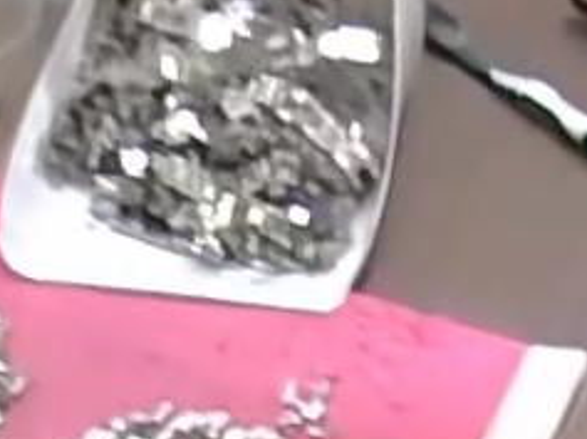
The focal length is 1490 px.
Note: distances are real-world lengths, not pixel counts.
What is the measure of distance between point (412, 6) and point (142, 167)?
0.427 feet

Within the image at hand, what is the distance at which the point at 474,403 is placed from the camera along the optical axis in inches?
20.82

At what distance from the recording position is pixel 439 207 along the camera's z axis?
0.618m

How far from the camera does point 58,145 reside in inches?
24.74

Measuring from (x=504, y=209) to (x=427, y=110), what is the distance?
0.076 meters

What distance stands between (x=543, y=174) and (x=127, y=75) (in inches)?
7.11

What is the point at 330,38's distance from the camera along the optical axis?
62.0 cm

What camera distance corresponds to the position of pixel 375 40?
2.039 feet

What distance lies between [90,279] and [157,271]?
2.9 centimetres

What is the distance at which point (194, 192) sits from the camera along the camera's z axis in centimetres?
59.5

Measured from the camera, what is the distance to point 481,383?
0.534 metres

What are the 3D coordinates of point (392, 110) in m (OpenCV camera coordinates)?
(0.041, -0.044, 0.612)

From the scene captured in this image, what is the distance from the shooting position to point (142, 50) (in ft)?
2.059

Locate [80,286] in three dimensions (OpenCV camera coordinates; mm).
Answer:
(-85, 27, 594)

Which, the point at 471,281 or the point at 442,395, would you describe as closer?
the point at 442,395

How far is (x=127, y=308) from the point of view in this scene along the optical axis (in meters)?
0.579

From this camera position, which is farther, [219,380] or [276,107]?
[276,107]

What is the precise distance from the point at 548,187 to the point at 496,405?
13.2cm

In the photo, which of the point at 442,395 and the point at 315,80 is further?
the point at 315,80

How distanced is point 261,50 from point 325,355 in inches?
5.49

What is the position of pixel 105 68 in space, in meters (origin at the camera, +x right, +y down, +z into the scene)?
(-0.079, -0.063, 0.632)
